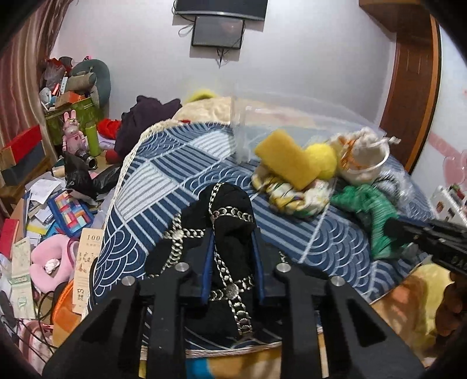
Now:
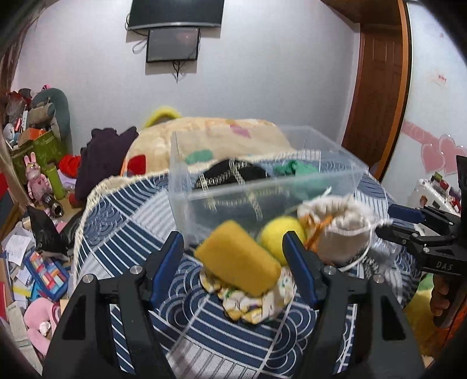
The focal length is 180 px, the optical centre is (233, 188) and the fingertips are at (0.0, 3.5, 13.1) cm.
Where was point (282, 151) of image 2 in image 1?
[317, 127]
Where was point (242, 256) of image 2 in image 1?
[292, 154]
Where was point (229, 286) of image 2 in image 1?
[278, 181]
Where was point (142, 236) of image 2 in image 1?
[199, 153]
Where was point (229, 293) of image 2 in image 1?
[277, 186]
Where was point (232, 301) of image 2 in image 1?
[280, 191]
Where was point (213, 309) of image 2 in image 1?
[260, 205]
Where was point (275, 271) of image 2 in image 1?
[316, 169]
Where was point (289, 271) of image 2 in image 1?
[324, 184]
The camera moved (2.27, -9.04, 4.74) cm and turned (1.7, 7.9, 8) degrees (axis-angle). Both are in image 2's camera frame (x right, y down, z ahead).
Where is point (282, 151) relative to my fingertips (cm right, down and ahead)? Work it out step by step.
In image 1: (317, 127)
Lens distortion: too large to triangulate
Depth ~ 35.3 cm
Right of the camera ~ 9.9 cm
Down from the camera ~ -7.7 cm
Offset = (right, down, depth) - fingertips = (9.9, -7.7, 35.3) - (0.0, 3.5, 13.1) = (9.9, -11.2, 22.2) cm
Between the fingers? no
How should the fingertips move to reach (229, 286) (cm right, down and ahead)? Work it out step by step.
In image 1: (278, 181)
Lens distortion: too large to triangulate
Depth ~ 13.8 cm
Right of the camera ~ -0.4 cm
Down from the camera ~ 8.4 cm
Offset = (right, down, depth) - fingertips = (-0.4, 8.4, 13.8) - (0.0, 3.5, 13.1) = (-0.4, 4.9, 0.7) cm
Between the fingers? no
